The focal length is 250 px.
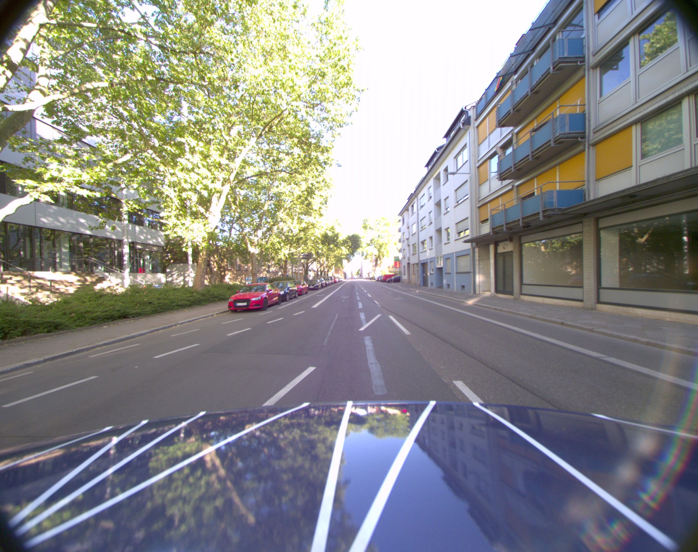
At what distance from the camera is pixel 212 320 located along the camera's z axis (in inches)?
437

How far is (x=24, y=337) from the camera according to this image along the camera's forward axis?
6.64 m

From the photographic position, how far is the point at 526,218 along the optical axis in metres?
10.3

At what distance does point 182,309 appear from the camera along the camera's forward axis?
12424 millimetres

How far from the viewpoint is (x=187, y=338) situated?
298 inches

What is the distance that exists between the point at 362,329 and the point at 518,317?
6.40m

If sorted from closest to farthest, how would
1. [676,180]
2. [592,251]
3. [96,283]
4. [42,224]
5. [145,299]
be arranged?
[676,180]
[592,251]
[145,299]
[96,283]
[42,224]

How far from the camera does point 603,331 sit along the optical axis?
6.64 m

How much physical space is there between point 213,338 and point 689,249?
886 inches

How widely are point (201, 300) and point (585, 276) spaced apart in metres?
17.9

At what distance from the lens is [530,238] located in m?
12.1

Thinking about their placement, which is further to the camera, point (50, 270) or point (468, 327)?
point (50, 270)

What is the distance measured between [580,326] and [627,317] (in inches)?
81.9

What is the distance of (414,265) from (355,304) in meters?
23.2

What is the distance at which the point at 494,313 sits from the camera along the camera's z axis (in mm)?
11034

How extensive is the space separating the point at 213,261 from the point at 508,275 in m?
43.1

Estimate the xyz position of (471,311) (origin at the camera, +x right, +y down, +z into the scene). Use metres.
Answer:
(5.72, 1.52, 11.53)

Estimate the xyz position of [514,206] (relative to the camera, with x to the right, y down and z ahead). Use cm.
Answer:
(882, -385, 1316)

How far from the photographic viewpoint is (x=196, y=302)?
13.5m

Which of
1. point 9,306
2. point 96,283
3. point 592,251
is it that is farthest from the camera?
point 96,283

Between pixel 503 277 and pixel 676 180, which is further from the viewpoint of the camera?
pixel 503 277

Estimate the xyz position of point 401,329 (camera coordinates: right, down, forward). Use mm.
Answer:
(1593, 1571, 7575)

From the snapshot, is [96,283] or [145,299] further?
[96,283]
